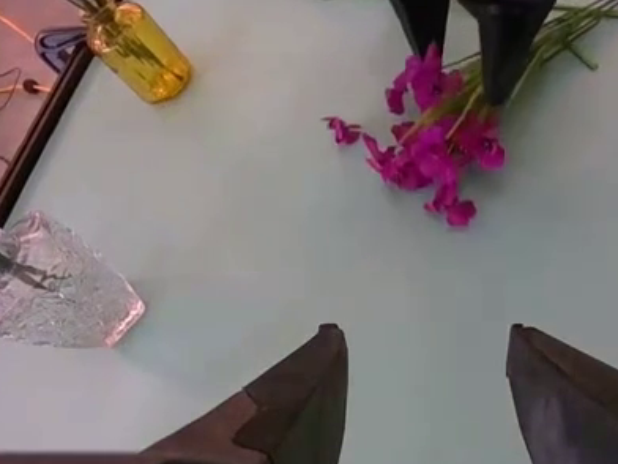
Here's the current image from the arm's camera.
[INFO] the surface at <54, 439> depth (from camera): 15.6 inches
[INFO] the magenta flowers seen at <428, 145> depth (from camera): 12.6 inches
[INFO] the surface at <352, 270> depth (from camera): 13.7 inches
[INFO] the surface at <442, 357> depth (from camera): 11.4 inches
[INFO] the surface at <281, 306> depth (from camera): 14.2 inches
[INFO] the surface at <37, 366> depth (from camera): 17.3 inches
